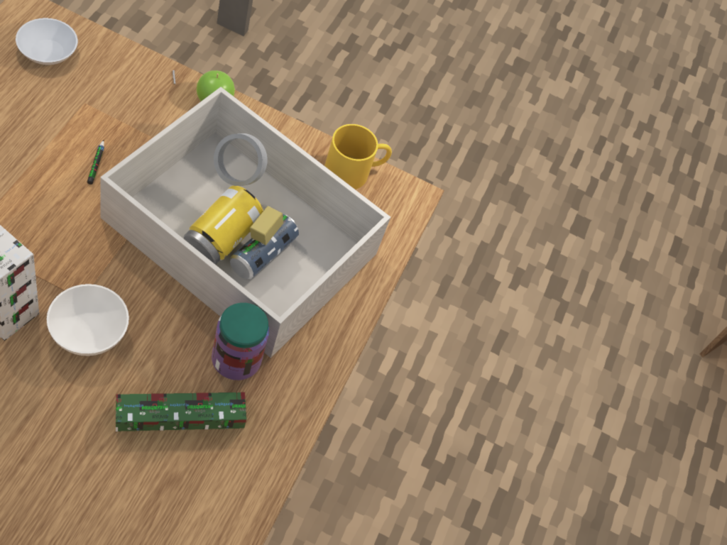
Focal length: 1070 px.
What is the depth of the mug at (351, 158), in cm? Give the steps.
Actual span ≈ 10.6 cm
Endpoints: (338, 175), (371, 132)
Span in the image = √((371 − 338)² + (175 − 132)²) = 54 px
Depth = focal length × actual span ÷ span in the image = 1070 × 10.6 ÷ 54 = 210.0 cm
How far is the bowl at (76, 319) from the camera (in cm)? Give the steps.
Actual span ≈ 12.9 cm
Endpoints: (47, 319), (128, 319)
Span in the image = 128 − 47 = 81 px
Depth = focal length × actual span ÷ span in the image = 1070 × 12.9 ÷ 81 = 170.4 cm
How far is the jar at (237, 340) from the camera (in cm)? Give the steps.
Actual span ≈ 8.1 cm
Endpoints: (215, 335), (265, 347)
Span in the image = √((265 − 215)² + (347 − 335)²) = 51 px
Depth = focal length × actual span ÷ span in the image = 1070 × 8.1 ÷ 51 = 169.9 cm
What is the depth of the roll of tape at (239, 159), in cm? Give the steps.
Actual span ≈ 9.8 cm
Endpoints: (214, 159), (267, 159)
Span in the image = 267 − 214 = 53 px
Depth = focal length × actual span ÷ span in the image = 1070 × 9.8 ÷ 53 = 197.8 cm
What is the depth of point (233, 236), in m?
1.848
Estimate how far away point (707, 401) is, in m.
3.024
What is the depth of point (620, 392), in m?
2.981
